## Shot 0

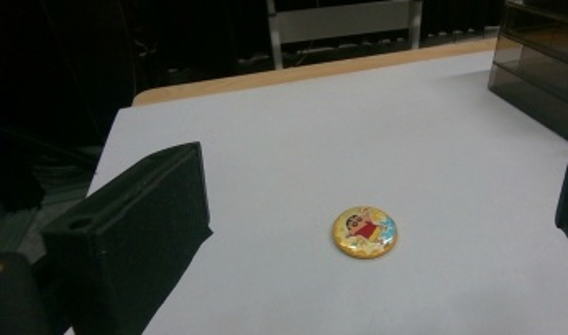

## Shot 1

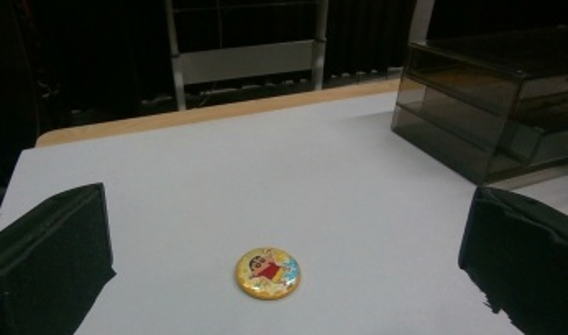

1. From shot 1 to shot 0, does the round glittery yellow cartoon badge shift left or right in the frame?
Right.
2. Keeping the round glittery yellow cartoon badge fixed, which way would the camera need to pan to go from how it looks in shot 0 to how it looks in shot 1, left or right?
Right.
